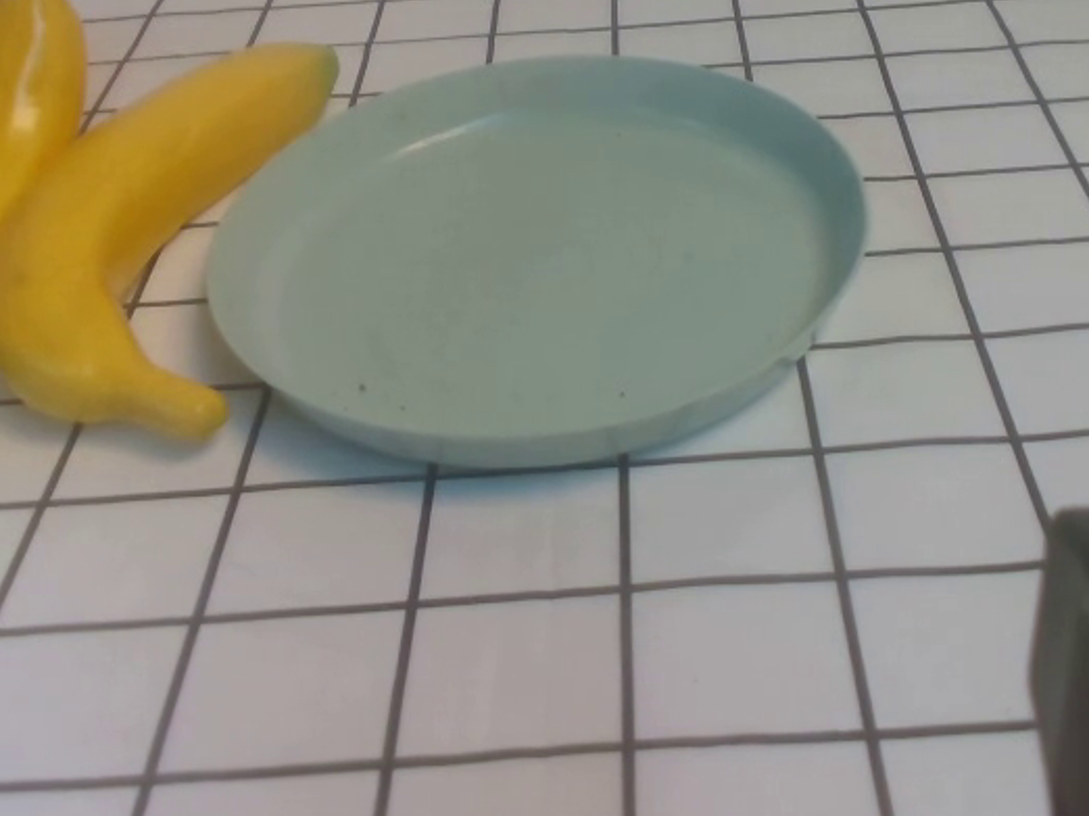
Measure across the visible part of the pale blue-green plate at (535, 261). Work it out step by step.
Actual size ~ 18.0 cm
Edges: (211, 262), (856, 262)
Apparent size = 856 - 211 = 645 px
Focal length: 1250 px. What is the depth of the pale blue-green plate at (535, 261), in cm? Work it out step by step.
Distance = focal length * actual size / apparent size = 1250 * 18.0 / 645 = 34.9 cm
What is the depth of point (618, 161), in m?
0.41
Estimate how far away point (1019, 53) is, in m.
0.46
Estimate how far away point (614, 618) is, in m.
0.28
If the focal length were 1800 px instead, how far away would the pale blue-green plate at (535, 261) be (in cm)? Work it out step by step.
Distance = focal length * actual size / apparent size = 1800 * 18.0 / 645 = 50.2 cm
